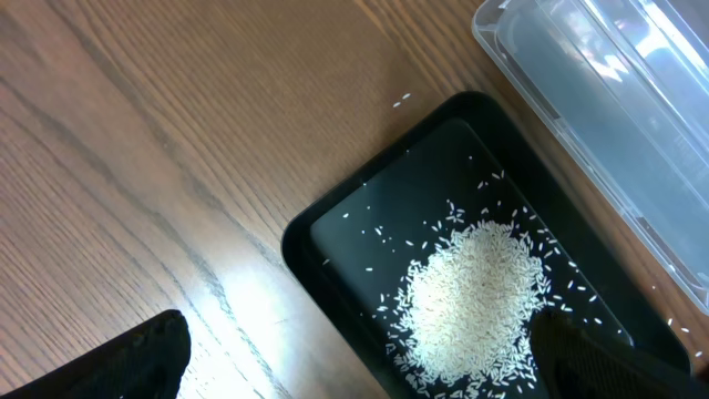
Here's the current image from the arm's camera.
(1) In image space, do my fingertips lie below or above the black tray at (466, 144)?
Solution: below
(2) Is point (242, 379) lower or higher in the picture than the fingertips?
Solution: lower
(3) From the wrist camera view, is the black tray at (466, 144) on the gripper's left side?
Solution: no
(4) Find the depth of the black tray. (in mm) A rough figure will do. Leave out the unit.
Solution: 290
